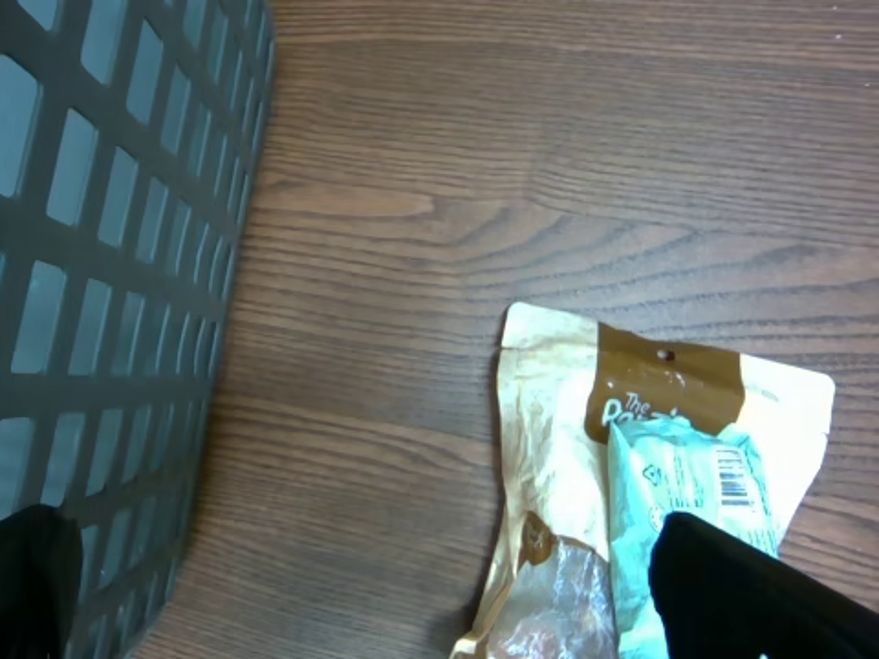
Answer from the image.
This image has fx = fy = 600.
Left or right: which way must the jaws travel to line up with the tan snack bag at (x=590, y=376)? right
Figure out whether the teal packet at (x=683, y=469) lies left or right of the hand. right
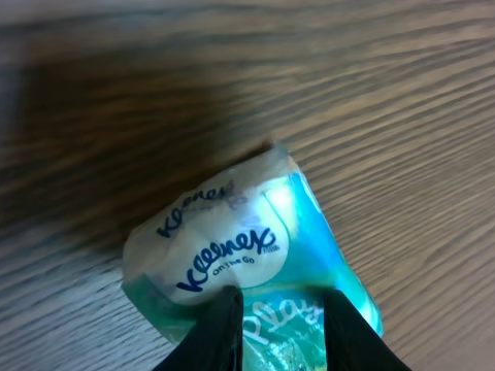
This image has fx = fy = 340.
Left or right: which way must the jaws travel to line up with the teal packet at (x=240, y=236)? left
